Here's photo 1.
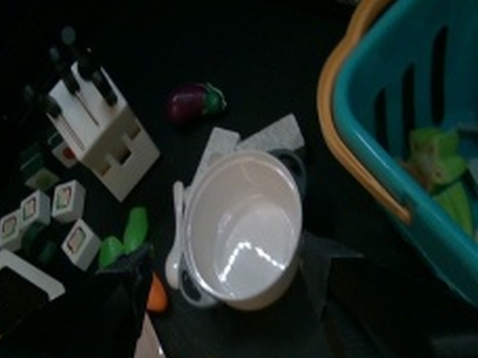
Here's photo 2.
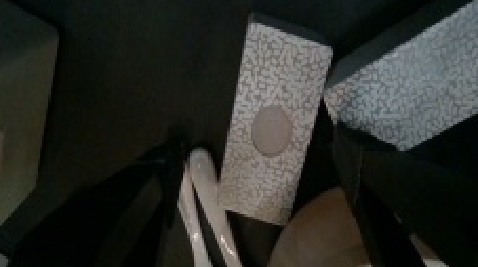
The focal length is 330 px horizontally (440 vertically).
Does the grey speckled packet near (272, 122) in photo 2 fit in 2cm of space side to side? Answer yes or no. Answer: no
